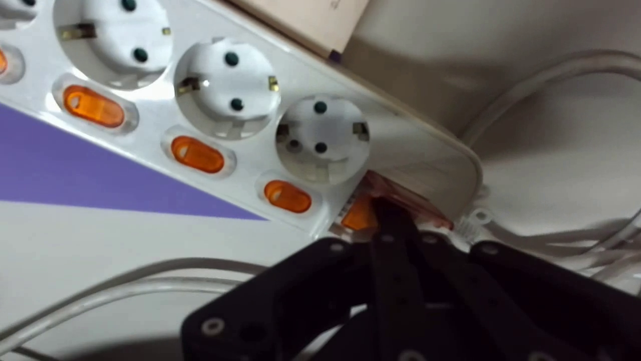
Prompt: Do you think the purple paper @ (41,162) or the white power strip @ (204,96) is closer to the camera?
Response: white power strip

